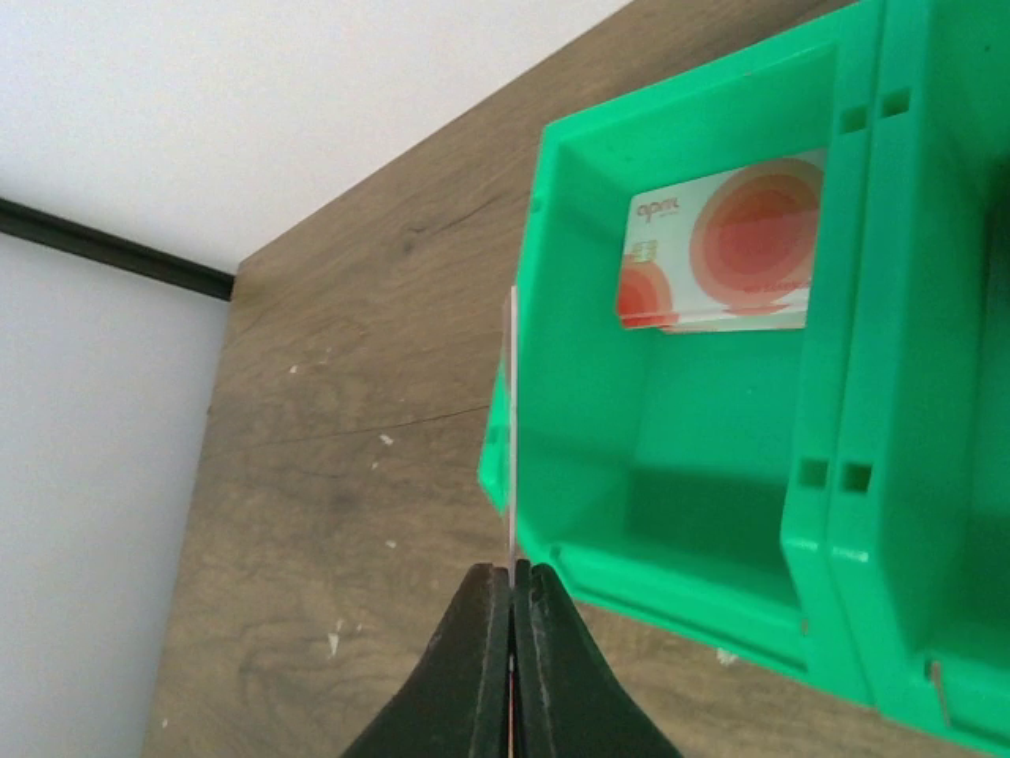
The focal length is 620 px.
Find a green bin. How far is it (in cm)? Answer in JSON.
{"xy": [679, 466], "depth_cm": 25.1}
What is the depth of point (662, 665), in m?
0.240
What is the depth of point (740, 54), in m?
0.184
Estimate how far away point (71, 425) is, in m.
0.670
